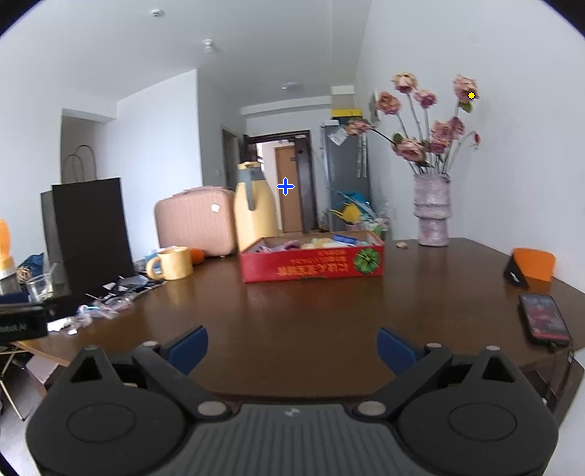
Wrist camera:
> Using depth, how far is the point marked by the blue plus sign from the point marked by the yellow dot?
around 496.6 centimetres
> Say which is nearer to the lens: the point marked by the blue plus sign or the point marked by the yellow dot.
the point marked by the yellow dot
